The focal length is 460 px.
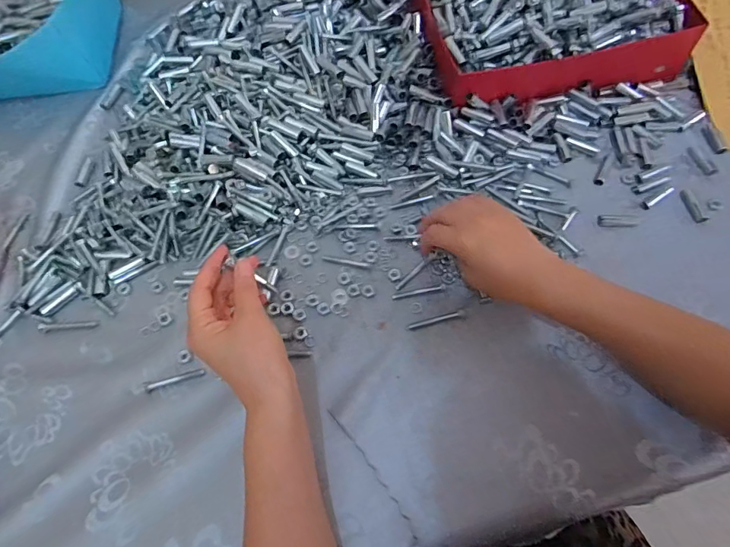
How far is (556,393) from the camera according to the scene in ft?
1.41

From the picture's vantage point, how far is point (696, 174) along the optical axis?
520 millimetres

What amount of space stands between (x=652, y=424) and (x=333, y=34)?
1.830 feet

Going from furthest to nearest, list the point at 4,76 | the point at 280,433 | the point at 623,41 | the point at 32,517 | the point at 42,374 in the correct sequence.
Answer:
the point at 4,76
the point at 623,41
the point at 42,374
the point at 32,517
the point at 280,433

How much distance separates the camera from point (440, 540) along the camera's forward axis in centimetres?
38.2

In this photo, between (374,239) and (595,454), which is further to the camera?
(374,239)

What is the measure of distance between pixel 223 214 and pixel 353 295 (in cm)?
16.4

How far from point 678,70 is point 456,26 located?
29.3 centimetres

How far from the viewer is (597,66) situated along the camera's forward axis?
57.8 centimetres

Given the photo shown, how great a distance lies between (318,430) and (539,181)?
1.187 feet

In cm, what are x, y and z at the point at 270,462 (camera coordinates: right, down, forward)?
(-6.9, 13.8, 33.7)

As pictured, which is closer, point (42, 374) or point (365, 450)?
point (365, 450)

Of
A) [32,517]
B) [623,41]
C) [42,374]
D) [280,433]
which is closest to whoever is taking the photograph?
[280,433]

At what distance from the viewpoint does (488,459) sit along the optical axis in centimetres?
41.3

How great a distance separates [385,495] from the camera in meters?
0.40

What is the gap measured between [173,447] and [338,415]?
0.501ft

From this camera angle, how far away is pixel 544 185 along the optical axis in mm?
522

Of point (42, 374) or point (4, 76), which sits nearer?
point (42, 374)

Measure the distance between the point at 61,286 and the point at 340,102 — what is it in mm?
375

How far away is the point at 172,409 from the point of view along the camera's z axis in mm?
439

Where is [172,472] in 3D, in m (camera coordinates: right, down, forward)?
(-0.171, 0.177, 0.414)

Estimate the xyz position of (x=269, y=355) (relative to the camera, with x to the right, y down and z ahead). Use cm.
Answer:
(-7.2, 6.2, 34.9)

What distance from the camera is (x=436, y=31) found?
55.2 centimetres
